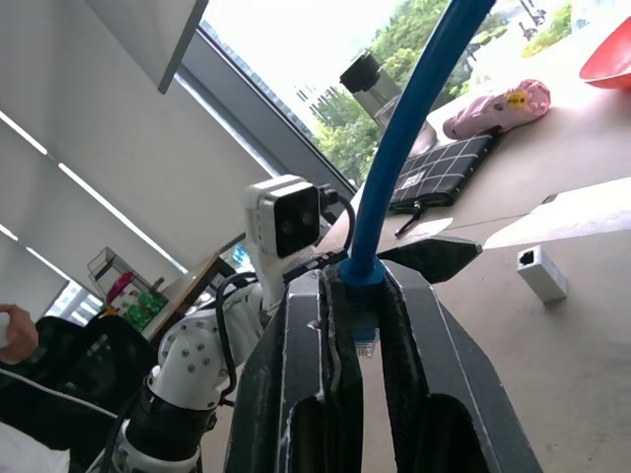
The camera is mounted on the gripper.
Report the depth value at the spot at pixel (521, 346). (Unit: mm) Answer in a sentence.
From the look of it, the spot at pixel (521, 346) is 258 millimeters from the camera.

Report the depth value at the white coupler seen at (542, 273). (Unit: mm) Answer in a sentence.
From the look of it, the white coupler seen at (542, 273) is 257 millimeters from the camera.

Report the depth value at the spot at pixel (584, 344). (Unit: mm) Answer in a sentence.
From the look of it, the spot at pixel (584, 344) is 228 millimeters from the camera.

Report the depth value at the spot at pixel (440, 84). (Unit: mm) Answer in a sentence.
From the look of it, the spot at pixel (440, 84) is 66 millimeters from the camera.

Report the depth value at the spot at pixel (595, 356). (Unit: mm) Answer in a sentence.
From the look of it, the spot at pixel (595, 356) is 218 millimeters from the camera.

